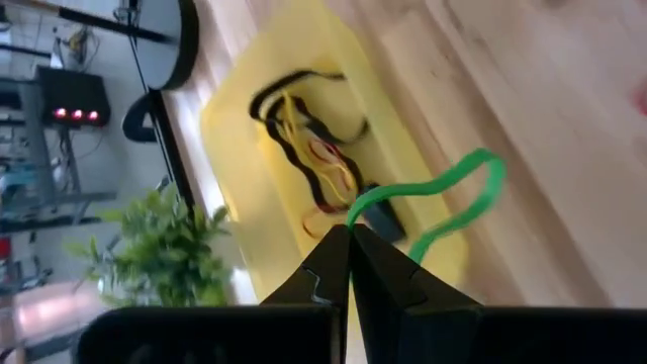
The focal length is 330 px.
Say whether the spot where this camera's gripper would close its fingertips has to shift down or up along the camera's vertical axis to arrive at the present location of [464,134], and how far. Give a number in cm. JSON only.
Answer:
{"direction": "up", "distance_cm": 5.6}

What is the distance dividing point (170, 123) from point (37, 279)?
4607mm

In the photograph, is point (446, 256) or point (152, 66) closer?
point (446, 256)

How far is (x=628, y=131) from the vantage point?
182 millimetres

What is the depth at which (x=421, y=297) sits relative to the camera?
0.200 ft

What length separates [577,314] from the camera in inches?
1.40

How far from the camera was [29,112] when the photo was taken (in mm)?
3050

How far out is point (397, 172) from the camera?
26.1cm

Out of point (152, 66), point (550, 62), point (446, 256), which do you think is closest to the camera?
point (550, 62)

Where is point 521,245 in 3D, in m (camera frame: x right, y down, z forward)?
(0.131, 0.040, 0.219)

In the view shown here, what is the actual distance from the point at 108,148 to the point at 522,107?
388.3cm

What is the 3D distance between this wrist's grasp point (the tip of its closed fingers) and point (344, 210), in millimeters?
192

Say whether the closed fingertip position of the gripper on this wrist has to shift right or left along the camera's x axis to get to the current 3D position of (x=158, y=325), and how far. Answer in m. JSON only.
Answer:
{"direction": "left", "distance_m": 0.028}

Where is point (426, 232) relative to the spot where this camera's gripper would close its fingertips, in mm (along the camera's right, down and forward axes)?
(68, 18, 146)

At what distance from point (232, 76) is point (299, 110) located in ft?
0.24

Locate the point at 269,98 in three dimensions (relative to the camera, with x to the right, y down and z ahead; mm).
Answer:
(-61, -92, 350)

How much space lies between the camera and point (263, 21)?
1.220ft

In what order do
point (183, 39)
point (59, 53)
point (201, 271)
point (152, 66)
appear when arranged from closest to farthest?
point (201, 271), point (183, 39), point (152, 66), point (59, 53)

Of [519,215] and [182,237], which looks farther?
[182,237]

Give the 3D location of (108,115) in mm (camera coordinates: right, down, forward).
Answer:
(-2179, -695, 3251)

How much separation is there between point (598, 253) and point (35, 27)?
4.94 metres

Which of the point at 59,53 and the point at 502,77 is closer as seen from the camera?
the point at 502,77

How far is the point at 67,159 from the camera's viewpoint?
3.30 m

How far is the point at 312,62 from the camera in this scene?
0.33 meters

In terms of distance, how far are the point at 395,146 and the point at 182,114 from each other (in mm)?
376

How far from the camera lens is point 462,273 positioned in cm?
24.5

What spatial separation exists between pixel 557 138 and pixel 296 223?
0.24 m
